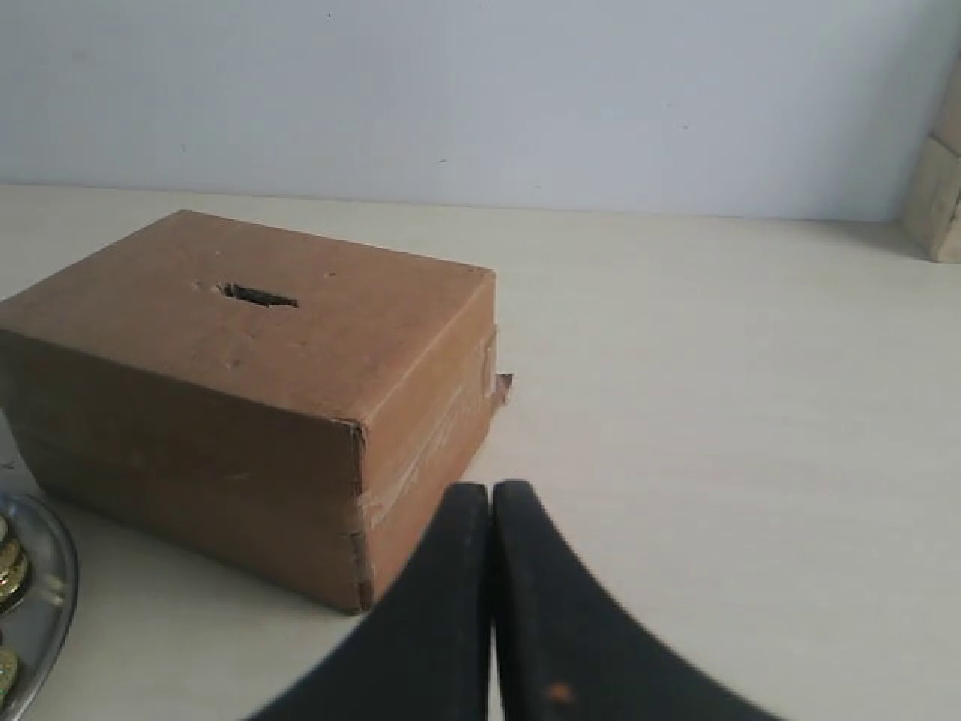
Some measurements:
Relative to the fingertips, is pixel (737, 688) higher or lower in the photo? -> Lower
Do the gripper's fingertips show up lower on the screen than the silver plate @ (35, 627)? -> No
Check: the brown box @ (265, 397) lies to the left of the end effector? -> Yes
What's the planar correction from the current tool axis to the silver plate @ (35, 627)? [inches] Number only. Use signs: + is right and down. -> (-7, 6)
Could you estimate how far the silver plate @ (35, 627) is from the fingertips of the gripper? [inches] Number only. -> 11
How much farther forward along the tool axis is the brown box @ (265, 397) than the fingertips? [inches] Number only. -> 6
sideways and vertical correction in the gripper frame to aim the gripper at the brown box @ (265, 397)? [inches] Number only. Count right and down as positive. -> (-3, 2)
